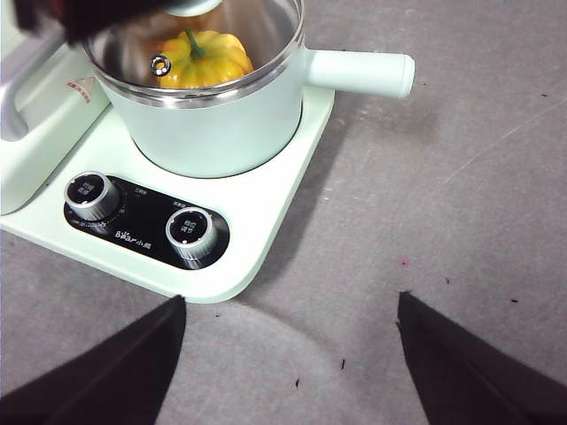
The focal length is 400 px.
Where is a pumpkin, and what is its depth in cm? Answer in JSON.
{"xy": [203, 59], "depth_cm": 31.6}
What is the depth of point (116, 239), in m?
0.295
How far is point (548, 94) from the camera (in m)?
0.435
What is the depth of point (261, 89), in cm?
26.4
